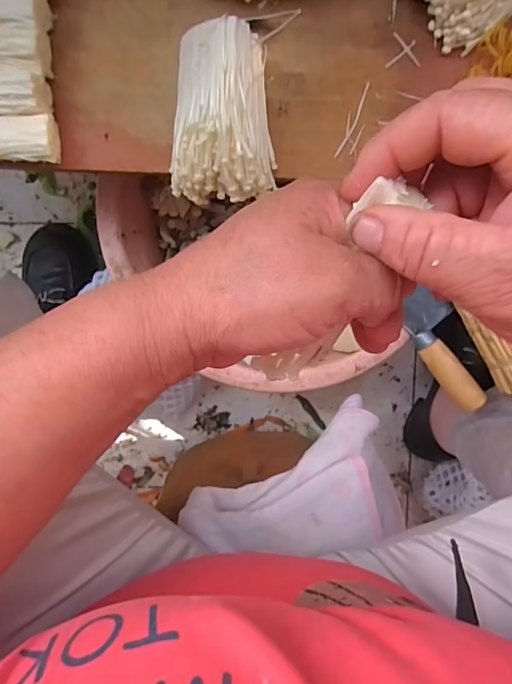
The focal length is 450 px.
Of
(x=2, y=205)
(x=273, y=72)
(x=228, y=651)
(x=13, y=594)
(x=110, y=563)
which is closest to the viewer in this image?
(x=228, y=651)

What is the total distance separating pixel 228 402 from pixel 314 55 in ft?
1.515

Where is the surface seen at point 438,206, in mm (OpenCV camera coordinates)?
(77, -57, 190)

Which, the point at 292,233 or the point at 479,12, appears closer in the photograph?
the point at 292,233

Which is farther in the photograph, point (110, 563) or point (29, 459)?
point (110, 563)

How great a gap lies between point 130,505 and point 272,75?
0.358 m

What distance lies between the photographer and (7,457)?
162 millimetres

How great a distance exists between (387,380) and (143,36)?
1.718 ft

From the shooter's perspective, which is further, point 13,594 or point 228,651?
point 13,594

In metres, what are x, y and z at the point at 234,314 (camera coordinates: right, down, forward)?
(-0.008, -0.010, 0.168)

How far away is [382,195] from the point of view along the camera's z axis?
0.172 m

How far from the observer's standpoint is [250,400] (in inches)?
26.81

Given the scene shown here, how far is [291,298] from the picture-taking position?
167 millimetres

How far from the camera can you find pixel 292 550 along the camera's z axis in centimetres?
43.7

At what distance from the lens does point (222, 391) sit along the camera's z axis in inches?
26.69

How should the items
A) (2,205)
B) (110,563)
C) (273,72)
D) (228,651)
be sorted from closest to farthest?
(228,651), (110,563), (273,72), (2,205)

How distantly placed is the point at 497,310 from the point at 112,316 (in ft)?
0.438

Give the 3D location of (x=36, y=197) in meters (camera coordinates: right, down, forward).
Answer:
(-0.301, -0.198, 0.623)

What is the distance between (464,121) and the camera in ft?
0.492

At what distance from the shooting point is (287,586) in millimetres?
255

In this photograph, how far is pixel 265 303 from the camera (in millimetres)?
167

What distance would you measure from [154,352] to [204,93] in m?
0.233

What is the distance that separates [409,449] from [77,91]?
2.043ft
